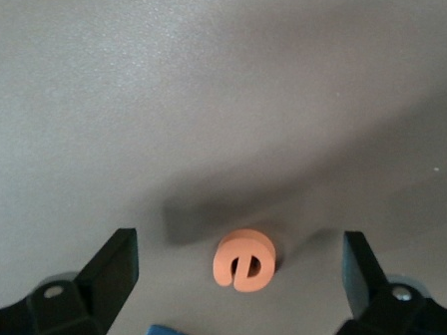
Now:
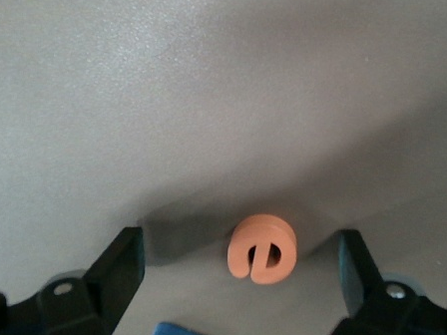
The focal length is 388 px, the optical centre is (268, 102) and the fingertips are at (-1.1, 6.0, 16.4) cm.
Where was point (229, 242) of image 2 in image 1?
[215, 252]
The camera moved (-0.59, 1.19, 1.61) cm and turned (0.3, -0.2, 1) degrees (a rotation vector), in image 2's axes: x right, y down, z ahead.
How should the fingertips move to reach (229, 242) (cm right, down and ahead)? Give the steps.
Same point in image 1: (215, 252)
Lens distortion: small, but there's too little parallax to triangulate reliably
Depth ≈ 15.0 cm
Right of the camera = (x - centre x) · depth / focal length = (229 - 268) · 15.0 / 388 = -1.5 cm
Down from the camera = (y - centre y) · depth / focal length = (242 - 102) · 15.0 / 388 = 5.4 cm
Offset = (right, down, depth) - fingertips = (-1.5, 5.4, 15.0) - (-1.1, 6.0, 16.4) = (-0.4, -0.6, -1.4) cm
Between the fingers? yes
